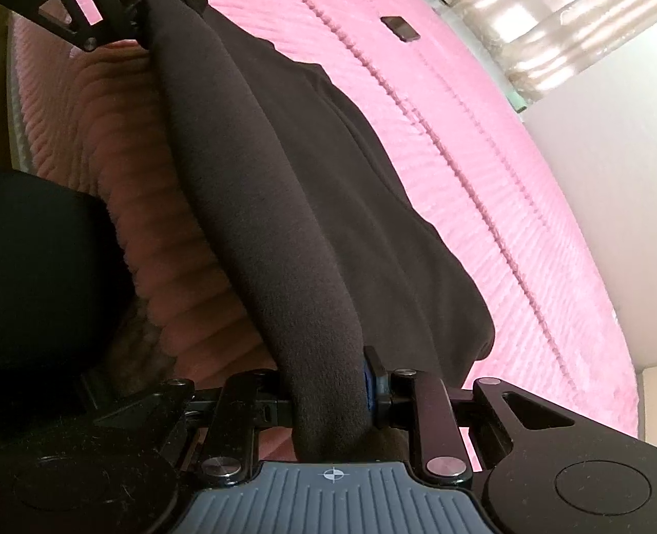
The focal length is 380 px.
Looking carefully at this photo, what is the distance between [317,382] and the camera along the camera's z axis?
0.099 m

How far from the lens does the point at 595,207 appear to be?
3.603 feet

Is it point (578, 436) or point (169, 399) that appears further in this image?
point (169, 399)

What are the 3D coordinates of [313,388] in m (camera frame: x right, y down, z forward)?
(-0.004, 0.032, 0.099)

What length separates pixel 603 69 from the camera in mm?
902

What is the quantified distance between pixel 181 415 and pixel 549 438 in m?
0.077

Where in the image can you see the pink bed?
(488, 125)

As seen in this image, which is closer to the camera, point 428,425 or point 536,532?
point 536,532

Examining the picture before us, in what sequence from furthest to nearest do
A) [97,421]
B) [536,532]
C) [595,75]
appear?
[595,75] > [97,421] > [536,532]

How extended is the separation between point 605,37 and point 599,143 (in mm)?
786

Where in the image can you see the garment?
(282, 176)

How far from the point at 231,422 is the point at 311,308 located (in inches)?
1.60

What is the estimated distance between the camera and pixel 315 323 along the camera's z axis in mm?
103

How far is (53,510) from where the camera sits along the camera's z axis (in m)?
0.038

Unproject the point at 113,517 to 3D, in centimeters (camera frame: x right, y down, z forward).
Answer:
(-3.1, 3.6, 4.0)

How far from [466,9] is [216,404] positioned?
2.133 metres

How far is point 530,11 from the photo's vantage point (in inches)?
54.44

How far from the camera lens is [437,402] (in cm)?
8.3

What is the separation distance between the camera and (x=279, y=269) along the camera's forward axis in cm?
10.6
